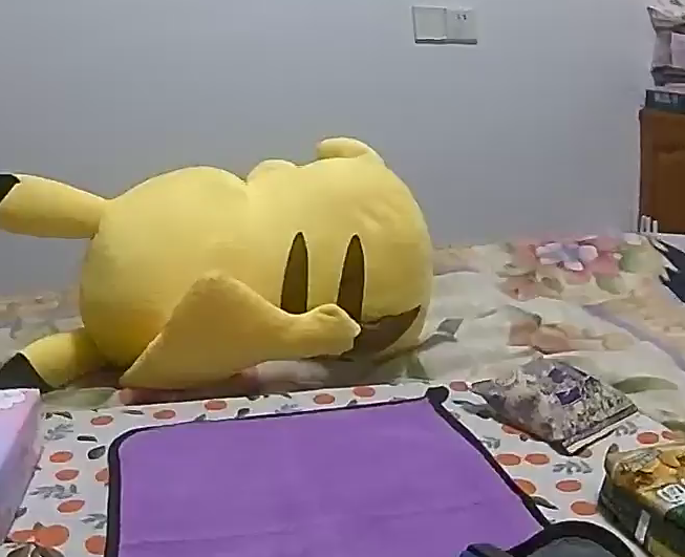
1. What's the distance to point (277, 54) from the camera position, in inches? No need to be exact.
I'd estimate 72 inches.
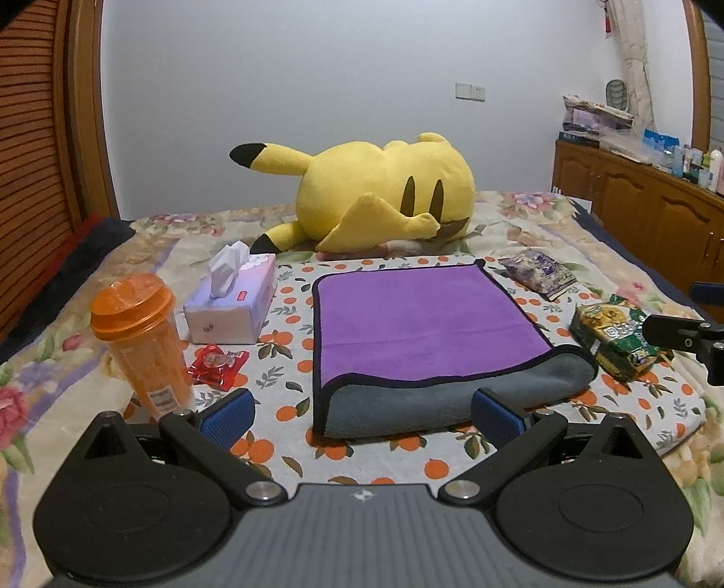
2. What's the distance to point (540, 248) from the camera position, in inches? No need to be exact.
I'd estimate 28 inches.
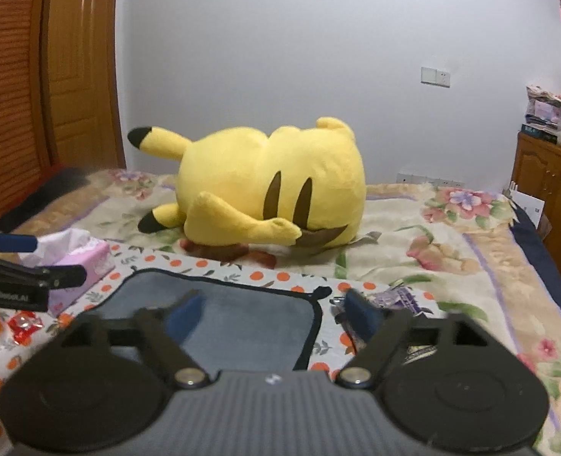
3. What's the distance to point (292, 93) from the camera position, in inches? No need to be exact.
I'd estimate 56 inches.
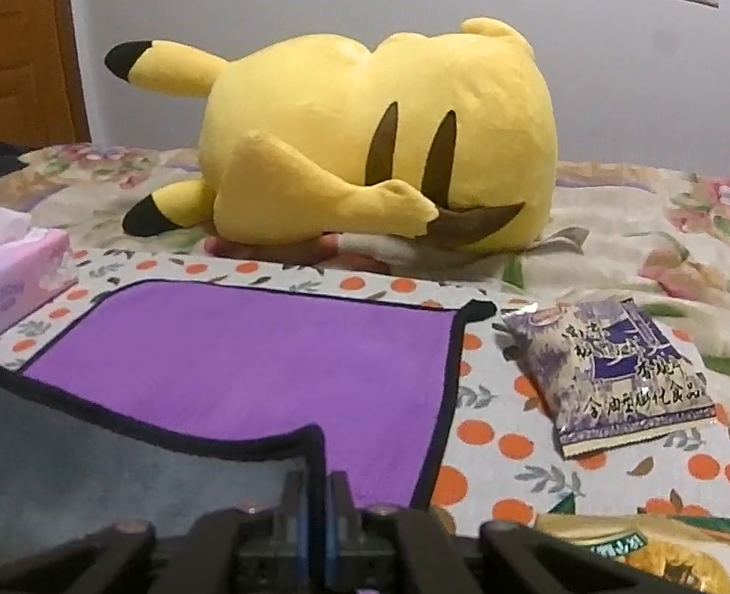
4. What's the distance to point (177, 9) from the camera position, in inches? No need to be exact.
I'd estimate 62 inches.
